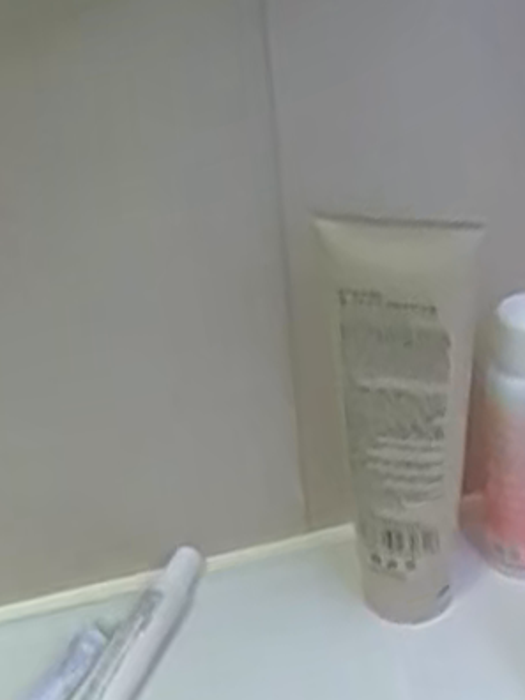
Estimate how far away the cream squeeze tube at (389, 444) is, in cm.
59.5
